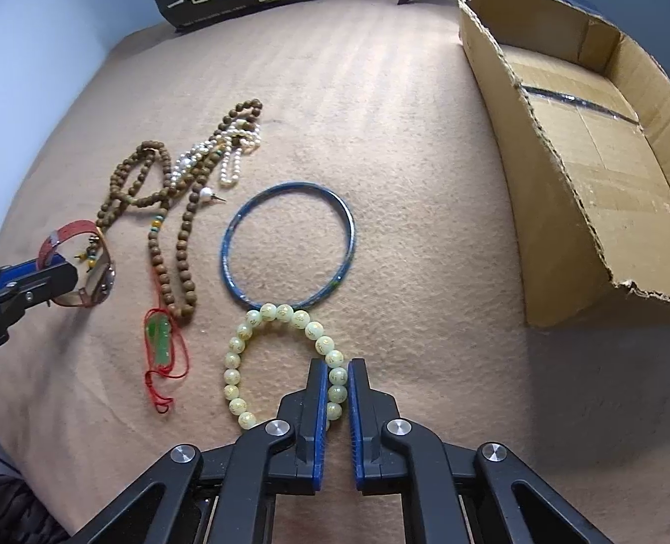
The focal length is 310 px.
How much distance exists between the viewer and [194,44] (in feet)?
0.963

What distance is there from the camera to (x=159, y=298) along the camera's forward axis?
0.507 ft

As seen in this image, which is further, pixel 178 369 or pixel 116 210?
pixel 116 210

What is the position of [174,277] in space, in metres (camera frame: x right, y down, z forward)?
(-0.091, 0.002, 0.157)

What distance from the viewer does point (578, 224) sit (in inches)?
2.51

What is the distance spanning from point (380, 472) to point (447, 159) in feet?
0.493

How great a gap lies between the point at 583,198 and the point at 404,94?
5.09 inches

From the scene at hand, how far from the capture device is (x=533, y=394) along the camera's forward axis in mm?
105

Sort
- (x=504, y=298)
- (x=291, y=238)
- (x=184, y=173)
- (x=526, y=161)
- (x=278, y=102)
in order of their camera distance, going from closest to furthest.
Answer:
1. (x=526, y=161)
2. (x=504, y=298)
3. (x=291, y=238)
4. (x=184, y=173)
5. (x=278, y=102)

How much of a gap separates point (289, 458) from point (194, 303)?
10.6cm

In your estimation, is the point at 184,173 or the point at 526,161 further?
the point at 184,173

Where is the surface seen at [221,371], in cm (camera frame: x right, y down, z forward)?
(-5.4, 4.6, 13.4)

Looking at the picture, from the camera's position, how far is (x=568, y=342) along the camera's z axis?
0.355 feet

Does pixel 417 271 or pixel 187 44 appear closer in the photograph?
pixel 417 271

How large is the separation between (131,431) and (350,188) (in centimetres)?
18.3

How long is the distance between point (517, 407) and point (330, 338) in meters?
0.087

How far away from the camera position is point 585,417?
0.308 ft

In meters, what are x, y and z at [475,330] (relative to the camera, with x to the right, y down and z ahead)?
(0.060, 0.024, 0.120)

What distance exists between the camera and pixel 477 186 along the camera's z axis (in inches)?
5.63

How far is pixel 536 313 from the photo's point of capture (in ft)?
0.341

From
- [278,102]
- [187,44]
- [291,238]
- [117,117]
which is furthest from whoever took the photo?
[187,44]

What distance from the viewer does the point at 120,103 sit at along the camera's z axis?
0.275m

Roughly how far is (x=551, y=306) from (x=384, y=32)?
0.270m
